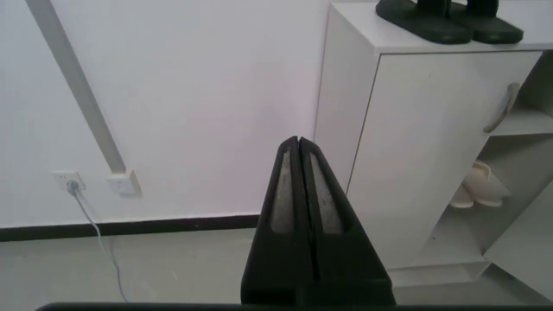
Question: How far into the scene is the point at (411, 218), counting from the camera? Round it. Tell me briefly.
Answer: The depth of the point at (411, 218) is 72 centimetres.

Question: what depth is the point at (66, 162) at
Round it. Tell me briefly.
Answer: Looking through the camera, the point at (66, 162) is about 86 centimetres away.

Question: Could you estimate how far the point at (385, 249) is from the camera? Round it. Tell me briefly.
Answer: The distance from the camera to the point at (385, 249) is 81 centimetres.

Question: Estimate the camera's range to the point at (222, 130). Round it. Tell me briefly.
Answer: From where the picture was taken, the point at (222, 130) is about 84 centimetres away.

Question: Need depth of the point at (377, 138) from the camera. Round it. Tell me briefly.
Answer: In this image, the depth of the point at (377, 138) is roughly 52 centimetres.

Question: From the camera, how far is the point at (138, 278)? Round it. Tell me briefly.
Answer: The z-distance from the camera to the point at (138, 278) is 98 centimetres.

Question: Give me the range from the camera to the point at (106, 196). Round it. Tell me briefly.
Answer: The camera sees the point at (106, 196) at a depth of 96 centimetres.

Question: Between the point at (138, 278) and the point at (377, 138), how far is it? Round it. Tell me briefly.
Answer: Measured point to point, the point at (377, 138) and the point at (138, 278) are 93 centimetres apart.

